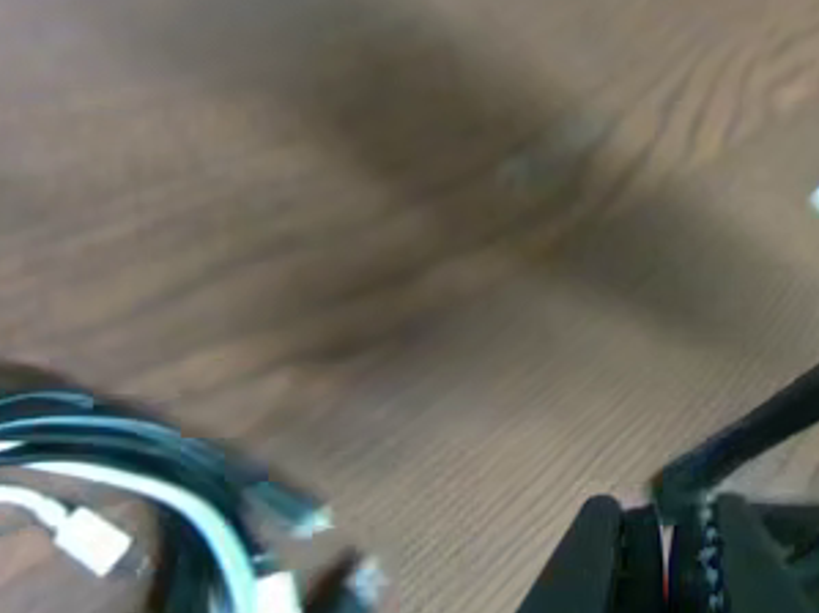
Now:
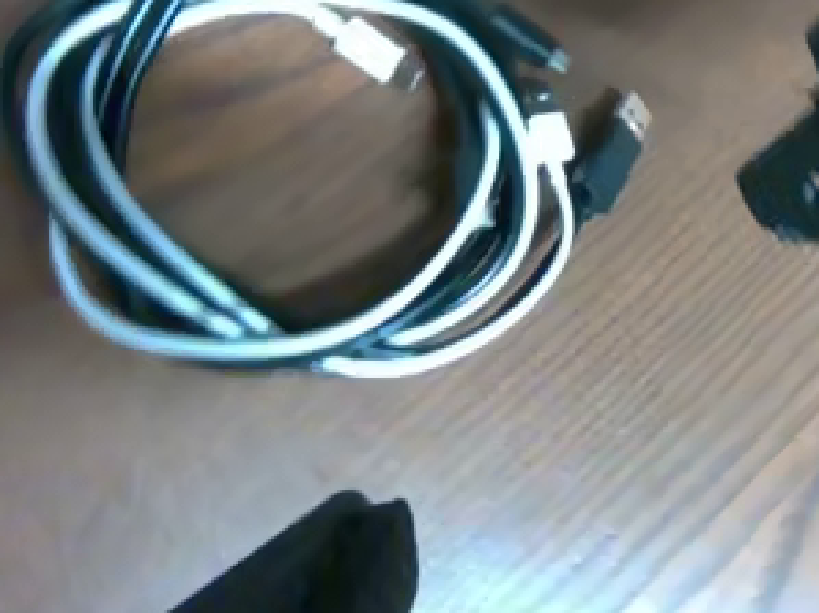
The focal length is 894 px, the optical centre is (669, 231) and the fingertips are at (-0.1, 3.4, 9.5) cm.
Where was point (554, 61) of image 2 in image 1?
[304, 527]
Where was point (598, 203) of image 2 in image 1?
out of view
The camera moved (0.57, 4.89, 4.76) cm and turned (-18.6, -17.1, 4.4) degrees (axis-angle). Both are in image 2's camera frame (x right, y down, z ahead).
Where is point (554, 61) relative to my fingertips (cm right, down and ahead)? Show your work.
In image 1: (304, 527)
Lens distortion: small
Corrected for the turn = (304, 527) rotated by (18.6, 17.1, -4.4) degrees = (611, 230)
Disparity in y = 230 - 61 = 169 px
Pixels from centre = 230 - 231 = -1 px
Depth = (focal length × move down - pixels from centre × move ahead) / disparity = (894 × 4.89 - (-1) × 4.76) / 169 = (4371.66 - (-4.76)) / 169 = 4376.42 / 169 = 25.9 cm
Right of the camera = (x - centre x) × depth / focal length = (554 - 669) × 25.9 / 894 = -3.3 cm
Down from the camera = (y - centre y) × depth / focal length = (61 - 231) × 25.9 / 894 = -4.9 cm
Offset = (right, down, depth) - fingertips = (-3.3, -4.9, 25.9) - (-0.1, 3.4, 9.5) = (-3.2, -8.3, 16.4) cm
Between the fingers? no
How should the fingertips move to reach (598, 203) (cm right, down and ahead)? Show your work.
In image 1: out of view, so can't triangulate
Estimated depth ≈ 26.4 cm
Right of the camera = (x - centre x) × depth / focal length = (598 - 669) × 26.4 / 894 = -2.1 cm
Down from the camera = (y - centre y) × depth / focal length = (203 - 231) × 26.4 / 894 = -0.8 cm
Offset = (right, down, depth) - fingertips = (-2.1, -0.8, 26.4) - (-0.1, 3.4, 9.5) = (-2.0, -4.2, 16.9) cm
Between the fingers? no
